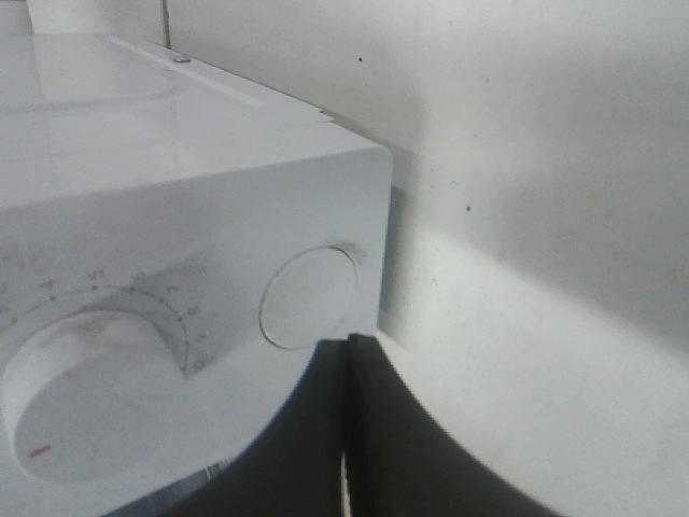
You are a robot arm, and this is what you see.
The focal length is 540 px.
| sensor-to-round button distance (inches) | 6.4 |
